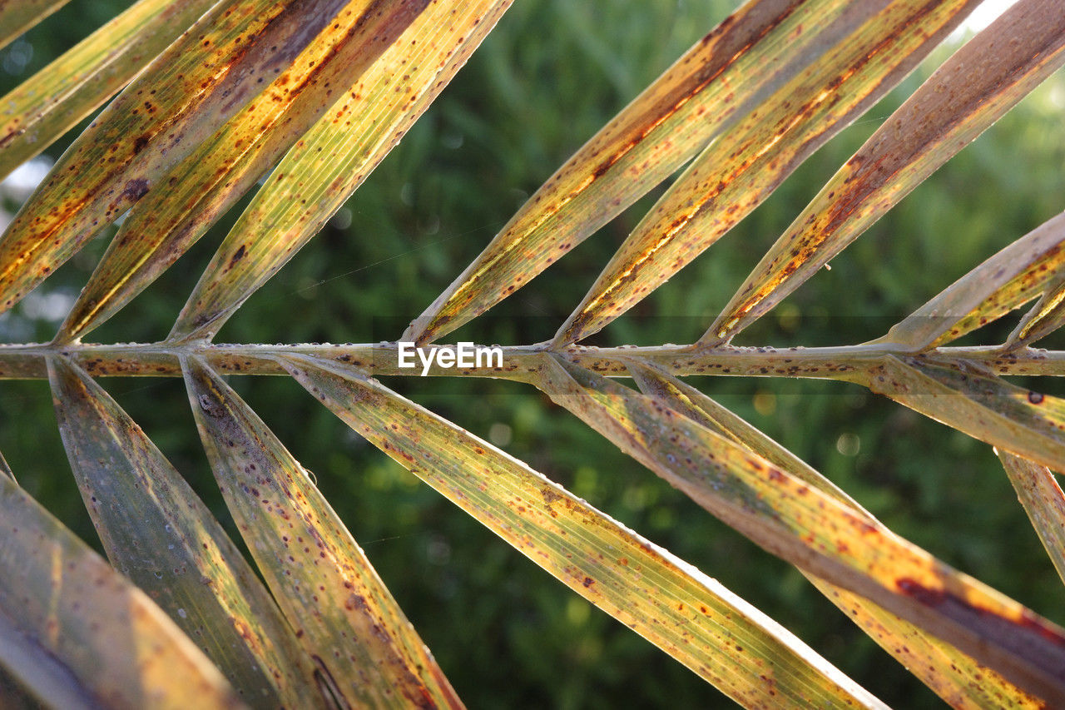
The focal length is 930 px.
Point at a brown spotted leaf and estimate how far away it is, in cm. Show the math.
Pixel: (313, 558)
Endpoints: (182, 364), (409, 706)
Span in the image = sqrt((409 - 182)^2 + (706 - 364)^2) = 410 px
Physical span ≈ 11.5 cm
Depth = focal length * physical span / span in the image = 930 * 11.5 / 410 = 26.1 cm
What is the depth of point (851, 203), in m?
0.278
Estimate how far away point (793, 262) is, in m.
0.284
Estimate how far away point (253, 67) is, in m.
0.253
